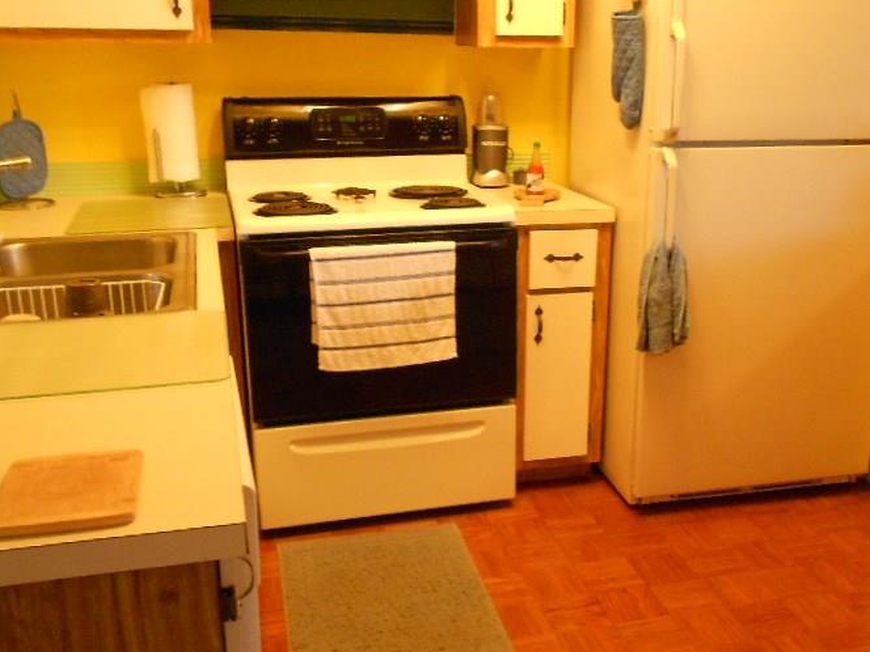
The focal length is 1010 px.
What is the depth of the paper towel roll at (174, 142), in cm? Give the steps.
Endpoints: (165, 83), (177, 187)
Physical size ≈ 32.0 cm
Apparent size = √((177 − 165)² + (187 − 83)²) = 105 px
Depth = focal length × physical size / apparent size = 1010 × 32.0 / 105 = 307.8 cm
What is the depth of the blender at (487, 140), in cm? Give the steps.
Endpoints: (492, 93), (489, 188)
Physical size ≈ 31.8 cm
Apparent size = √((492 − 489)² + (188 − 93)²) = 95 px
Depth = focal length × physical size / apparent size = 1010 × 31.8 / 95 = 338.1 cm
